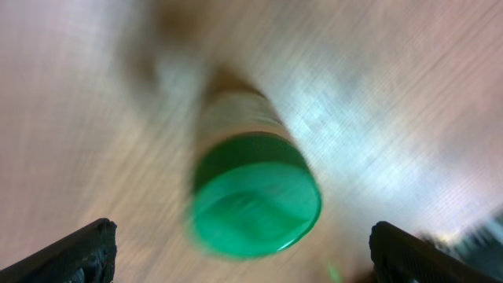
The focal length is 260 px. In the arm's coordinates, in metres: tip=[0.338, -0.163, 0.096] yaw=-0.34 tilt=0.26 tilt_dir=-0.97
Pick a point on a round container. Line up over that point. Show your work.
Round container: pixel (257, 207)
Spot straight below the gripper: (240, 199)
Gap right in the picture ≈ 0.007 m
Gap up in the picture ≈ -0.006 m
Picture right, in the arm's axes = (cos(yaw), sin(yaw)) = (cos(-0.34), sin(-0.34)) = (0.943, -0.333)
Picture up, in the arm's axes = (-sin(yaw), cos(yaw)) = (0.333, 0.943)
Move = gap right × picture right + gap up × picture up = 0.007 × (0.943, -0.333) + (-0.006) × (0.333, 0.943) = (0.005, -0.008) m
New position = tip + move = (0.338, -0.163) + (0.005, -0.008) = (0.343, -0.171) m
Distance to move = √(0.005² + (-0.008)²) = 0.009 m
Lined up already (within 0.02 m)? 0.009 < 0.02, so yes
